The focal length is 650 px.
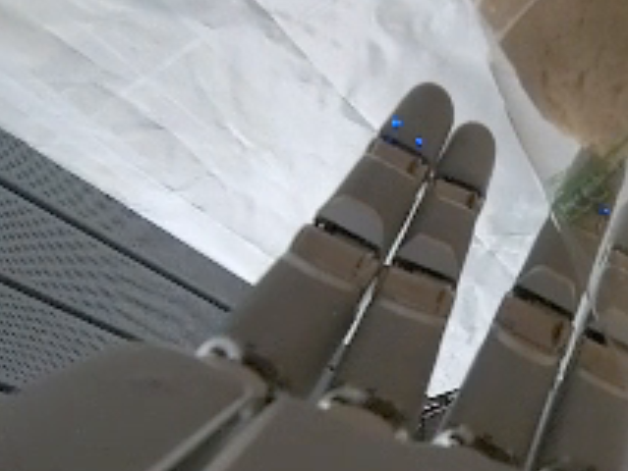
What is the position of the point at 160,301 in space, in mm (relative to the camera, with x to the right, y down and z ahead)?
(-327, 148, 1686)

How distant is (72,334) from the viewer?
1.530 metres

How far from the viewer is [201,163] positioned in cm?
77.8

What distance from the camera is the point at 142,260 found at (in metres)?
1.659

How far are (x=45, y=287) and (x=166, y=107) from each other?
2.976 feet

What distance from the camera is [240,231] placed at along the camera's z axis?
858 mm

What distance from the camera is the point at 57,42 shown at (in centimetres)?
68.4

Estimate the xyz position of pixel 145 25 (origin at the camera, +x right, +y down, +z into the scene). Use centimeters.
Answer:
(-13.4, -16.8, 66.0)

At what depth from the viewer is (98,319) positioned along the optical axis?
157.9cm

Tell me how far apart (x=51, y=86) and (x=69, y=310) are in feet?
2.971

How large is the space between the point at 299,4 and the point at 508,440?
0.567 meters

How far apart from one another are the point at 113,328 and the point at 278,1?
3.653ft

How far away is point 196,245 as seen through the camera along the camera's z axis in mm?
877

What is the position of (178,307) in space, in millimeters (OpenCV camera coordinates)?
(-296, 165, 1715)

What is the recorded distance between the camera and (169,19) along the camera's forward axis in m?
0.653

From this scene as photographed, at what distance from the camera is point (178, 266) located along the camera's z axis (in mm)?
1683

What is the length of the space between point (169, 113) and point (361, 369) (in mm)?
653
